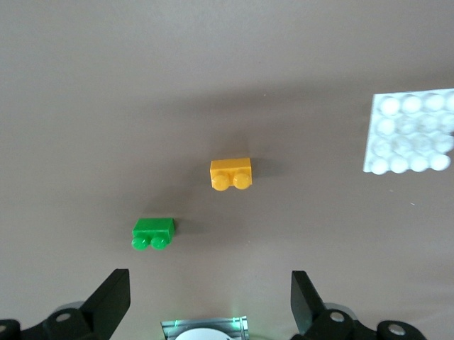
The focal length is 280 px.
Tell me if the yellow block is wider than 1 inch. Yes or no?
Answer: Yes.
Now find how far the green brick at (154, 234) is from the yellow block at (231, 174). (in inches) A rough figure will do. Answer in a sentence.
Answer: The distance separating the yellow block and the green brick is roughly 7 inches.
